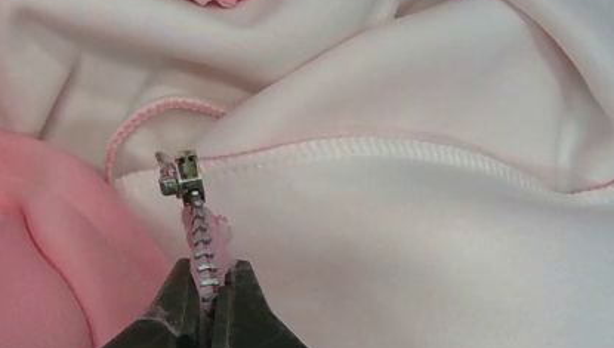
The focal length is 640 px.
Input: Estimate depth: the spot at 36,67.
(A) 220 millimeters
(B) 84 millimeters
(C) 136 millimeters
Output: A
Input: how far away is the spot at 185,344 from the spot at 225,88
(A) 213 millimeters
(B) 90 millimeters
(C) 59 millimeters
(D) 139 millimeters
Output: D
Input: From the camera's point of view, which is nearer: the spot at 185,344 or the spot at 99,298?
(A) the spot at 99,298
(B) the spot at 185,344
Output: B
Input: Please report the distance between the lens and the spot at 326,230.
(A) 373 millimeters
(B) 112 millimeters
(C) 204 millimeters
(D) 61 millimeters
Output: C
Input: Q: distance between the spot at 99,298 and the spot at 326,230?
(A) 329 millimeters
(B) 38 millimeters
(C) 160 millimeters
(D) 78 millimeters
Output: D
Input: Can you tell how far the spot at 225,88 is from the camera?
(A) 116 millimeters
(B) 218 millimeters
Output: B
